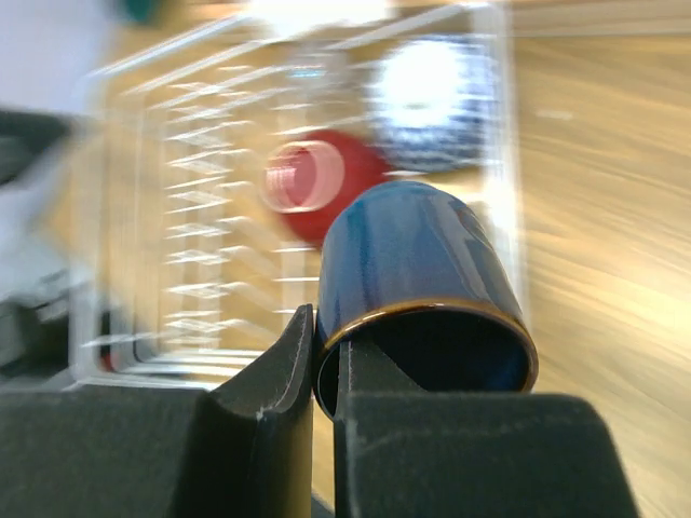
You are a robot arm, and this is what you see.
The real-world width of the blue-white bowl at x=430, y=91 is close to 9.5 centimetres.
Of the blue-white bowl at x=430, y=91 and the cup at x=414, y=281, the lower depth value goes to the cup.
